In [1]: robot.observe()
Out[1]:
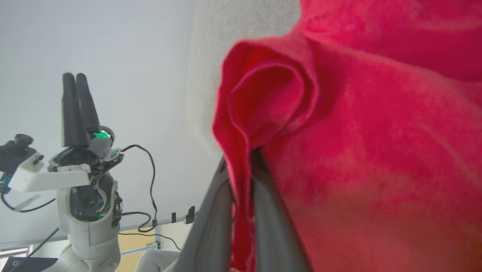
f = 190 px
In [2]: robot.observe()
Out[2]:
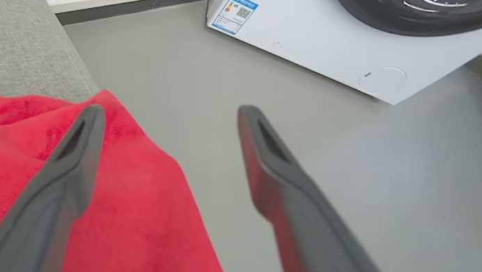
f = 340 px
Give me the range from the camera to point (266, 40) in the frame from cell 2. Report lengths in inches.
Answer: About 34.2 in.
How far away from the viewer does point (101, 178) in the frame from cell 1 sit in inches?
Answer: About 9.5 in.
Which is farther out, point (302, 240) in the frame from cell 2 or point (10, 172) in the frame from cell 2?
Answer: Point (10, 172) in the frame from cell 2.
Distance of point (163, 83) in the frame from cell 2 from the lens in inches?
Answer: About 27.5 in.
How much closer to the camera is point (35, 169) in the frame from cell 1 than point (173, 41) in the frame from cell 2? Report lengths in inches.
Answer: 22.7 in.
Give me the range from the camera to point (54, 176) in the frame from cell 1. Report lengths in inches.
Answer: About 7.5 in.
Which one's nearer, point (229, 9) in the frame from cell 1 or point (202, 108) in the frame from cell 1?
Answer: Point (229, 9) in the frame from cell 1.
